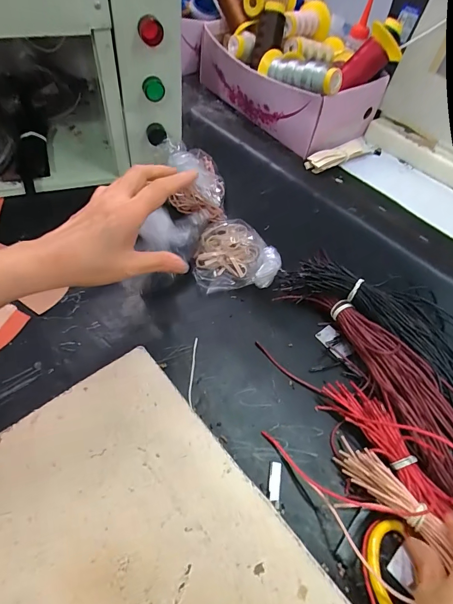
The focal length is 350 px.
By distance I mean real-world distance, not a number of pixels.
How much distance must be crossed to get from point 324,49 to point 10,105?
0.56 m

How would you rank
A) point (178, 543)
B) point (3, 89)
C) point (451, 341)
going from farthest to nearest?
point (3, 89), point (451, 341), point (178, 543)

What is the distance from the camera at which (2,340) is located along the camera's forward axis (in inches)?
15.92

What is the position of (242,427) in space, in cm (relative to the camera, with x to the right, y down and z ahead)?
(1.8, 13.4, 37.9)

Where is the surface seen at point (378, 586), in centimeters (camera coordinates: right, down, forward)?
(12.6, 23.5, 29.2)

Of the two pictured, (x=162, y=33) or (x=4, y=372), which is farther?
(x=162, y=33)

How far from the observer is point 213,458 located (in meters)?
0.33

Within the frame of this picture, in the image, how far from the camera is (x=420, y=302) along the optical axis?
432 mm

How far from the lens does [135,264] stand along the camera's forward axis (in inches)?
12.28

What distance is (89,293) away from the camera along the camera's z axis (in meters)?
0.46

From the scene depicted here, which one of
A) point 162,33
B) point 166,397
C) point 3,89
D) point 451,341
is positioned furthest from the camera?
point 3,89

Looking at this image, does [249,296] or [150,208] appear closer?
[150,208]

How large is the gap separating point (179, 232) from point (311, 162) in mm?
239

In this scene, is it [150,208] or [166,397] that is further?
[166,397]

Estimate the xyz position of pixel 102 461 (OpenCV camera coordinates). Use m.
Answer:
(-0.114, 0.146, 0.326)

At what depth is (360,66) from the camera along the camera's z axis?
528mm

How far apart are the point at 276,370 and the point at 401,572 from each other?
0.21m

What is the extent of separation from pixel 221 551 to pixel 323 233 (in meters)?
0.40

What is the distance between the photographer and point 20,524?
29.1 cm

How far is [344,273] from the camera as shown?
45.1cm

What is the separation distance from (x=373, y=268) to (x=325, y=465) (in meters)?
0.24

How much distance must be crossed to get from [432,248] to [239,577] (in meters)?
0.44

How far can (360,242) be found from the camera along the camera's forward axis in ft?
1.56
